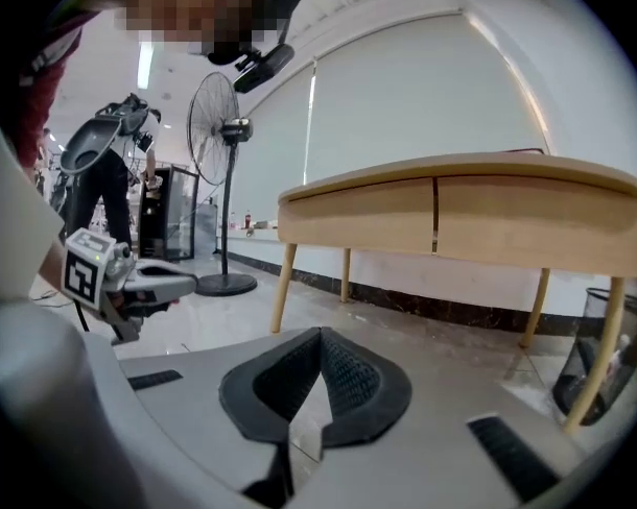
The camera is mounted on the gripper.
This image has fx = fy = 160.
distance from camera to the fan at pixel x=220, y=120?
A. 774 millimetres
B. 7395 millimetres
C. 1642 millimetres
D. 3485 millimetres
A.
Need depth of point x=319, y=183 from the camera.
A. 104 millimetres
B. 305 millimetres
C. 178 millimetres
B.
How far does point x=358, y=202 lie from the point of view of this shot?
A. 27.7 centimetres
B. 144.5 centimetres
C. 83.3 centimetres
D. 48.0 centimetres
A.
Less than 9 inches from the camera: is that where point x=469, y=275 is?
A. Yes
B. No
B.
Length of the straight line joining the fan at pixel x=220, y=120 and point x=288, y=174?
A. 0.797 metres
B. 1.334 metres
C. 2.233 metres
A.
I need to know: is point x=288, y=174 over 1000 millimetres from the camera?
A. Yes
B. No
A.
